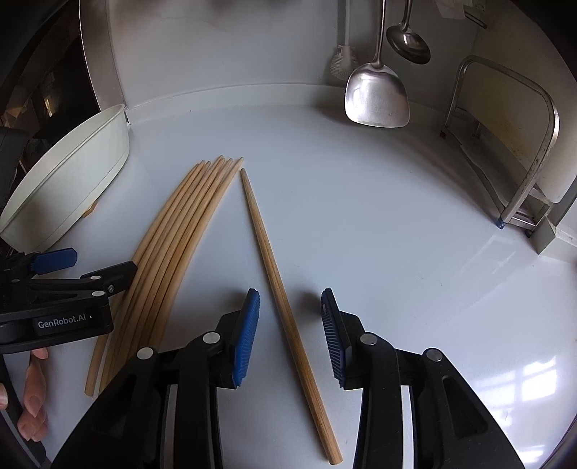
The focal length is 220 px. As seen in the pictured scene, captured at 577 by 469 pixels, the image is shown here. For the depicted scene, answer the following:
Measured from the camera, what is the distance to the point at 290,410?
0.300 feet

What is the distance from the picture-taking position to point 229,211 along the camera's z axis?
173 millimetres

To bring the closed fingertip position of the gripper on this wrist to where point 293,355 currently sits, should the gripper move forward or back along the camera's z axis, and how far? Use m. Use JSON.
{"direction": "back", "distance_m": 0.020}

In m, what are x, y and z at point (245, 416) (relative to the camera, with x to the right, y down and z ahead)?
(-0.023, 0.088, 0.089)

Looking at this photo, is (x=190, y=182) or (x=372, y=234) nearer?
(x=372, y=234)

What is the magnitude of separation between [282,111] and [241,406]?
0.36 m

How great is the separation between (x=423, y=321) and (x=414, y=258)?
0.156 ft

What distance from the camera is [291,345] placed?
0.370 feet

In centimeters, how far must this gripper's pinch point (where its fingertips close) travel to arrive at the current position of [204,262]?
6.7

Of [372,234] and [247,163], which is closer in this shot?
[372,234]

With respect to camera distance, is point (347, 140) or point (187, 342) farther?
point (347, 140)

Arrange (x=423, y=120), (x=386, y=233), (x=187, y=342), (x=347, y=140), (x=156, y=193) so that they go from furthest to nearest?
(x=423, y=120) → (x=347, y=140) → (x=156, y=193) → (x=386, y=233) → (x=187, y=342)

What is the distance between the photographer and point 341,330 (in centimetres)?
8.2

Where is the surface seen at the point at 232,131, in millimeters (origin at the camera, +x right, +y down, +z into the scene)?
(-77, -155, 264)

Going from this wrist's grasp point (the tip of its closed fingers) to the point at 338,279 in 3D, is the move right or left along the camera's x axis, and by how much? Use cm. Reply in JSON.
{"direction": "right", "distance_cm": 3.0}

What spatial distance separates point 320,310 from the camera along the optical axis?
0.410ft

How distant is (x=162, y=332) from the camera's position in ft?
0.37

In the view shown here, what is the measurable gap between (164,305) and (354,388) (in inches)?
4.62

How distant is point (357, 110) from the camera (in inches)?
9.67

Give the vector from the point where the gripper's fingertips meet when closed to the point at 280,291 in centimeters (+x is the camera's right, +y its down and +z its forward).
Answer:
(-0.7, -0.9, 0.2)

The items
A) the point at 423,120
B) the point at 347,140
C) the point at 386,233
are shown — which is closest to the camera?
the point at 386,233

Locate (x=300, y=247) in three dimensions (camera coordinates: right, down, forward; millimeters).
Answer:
(7, 1, 151)

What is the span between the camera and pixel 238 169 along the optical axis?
20.8 centimetres

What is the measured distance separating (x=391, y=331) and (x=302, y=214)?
0.344 feet

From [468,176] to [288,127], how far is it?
253mm

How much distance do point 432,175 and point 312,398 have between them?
0.809ft

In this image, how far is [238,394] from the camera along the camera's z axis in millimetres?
96
